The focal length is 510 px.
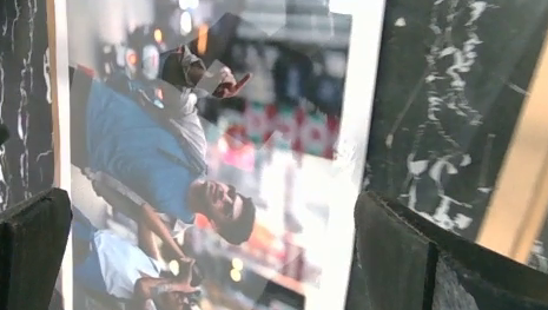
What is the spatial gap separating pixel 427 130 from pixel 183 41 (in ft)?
0.57

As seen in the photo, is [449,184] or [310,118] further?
[310,118]

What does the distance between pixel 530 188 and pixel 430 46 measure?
8.0 cm

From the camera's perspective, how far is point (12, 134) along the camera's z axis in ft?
1.71

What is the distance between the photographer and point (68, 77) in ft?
1.42

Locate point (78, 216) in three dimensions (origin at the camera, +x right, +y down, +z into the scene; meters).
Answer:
(-0.181, 0.056, 0.460)

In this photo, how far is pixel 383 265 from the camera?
126mm

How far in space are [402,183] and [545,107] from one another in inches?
3.00

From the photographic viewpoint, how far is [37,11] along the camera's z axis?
1.486 ft

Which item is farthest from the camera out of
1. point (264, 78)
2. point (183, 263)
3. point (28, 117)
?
point (28, 117)

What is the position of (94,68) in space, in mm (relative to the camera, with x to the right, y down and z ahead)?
(-148, -71, 409)

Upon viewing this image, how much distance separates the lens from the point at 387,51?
267 mm

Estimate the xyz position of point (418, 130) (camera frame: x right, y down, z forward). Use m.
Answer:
(0.073, -0.013, 0.264)

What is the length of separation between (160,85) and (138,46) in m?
0.04

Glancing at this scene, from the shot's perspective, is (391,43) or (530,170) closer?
(530,170)

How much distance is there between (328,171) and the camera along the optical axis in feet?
0.97

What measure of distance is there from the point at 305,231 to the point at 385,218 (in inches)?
7.51

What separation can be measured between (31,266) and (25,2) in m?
0.43

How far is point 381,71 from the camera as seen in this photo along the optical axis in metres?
0.27

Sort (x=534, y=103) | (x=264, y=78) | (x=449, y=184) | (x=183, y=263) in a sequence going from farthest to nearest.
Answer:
1. (x=183, y=263)
2. (x=264, y=78)
3. (x=449, y=184)
4. (x=534, y=103)

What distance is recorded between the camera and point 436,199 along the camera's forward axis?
265mm

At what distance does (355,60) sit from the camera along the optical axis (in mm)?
275

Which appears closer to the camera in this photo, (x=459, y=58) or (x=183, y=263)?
(x=459, y=58)
